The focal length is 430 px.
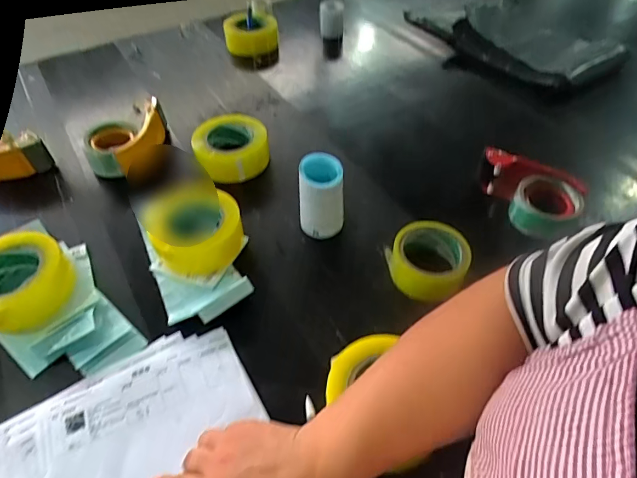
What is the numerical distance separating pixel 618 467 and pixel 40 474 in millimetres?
494

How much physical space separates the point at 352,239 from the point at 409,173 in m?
0.456

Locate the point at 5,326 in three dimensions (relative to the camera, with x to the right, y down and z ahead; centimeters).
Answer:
(-39.4, 11.0, 54.3)

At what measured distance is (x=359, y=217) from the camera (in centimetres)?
66.3

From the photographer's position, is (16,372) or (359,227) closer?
(16,372)

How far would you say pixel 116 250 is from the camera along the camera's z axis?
0.626m

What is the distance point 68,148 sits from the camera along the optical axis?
80.5 cm

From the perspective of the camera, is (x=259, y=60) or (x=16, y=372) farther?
(x=259, y=60)

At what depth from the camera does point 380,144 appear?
3.238 ft

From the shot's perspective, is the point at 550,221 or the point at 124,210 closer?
the point at 550,221

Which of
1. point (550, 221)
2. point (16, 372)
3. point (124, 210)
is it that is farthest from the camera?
point (124, 210)

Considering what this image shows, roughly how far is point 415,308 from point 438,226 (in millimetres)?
117

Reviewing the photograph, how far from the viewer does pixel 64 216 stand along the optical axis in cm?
66.6

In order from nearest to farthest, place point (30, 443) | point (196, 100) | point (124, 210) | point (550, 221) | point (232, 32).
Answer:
1. point (30, 443)
2. point (550, 221)
3. point (124, 210)
4. point (196, 100)
5. point (232, 32)

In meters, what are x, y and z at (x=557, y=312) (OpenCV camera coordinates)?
(0.158, 0.048, 0.284)

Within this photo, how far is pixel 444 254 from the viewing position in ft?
1.945

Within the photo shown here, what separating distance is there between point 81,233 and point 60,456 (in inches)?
12.59

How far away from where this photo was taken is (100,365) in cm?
50.8

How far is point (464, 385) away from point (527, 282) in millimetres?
92

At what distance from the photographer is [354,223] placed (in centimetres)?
65.9

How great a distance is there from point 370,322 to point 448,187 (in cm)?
65.2

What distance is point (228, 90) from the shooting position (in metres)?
1.013

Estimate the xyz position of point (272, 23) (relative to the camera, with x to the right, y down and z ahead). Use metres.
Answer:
(-0.122, -0.571, 1.145)
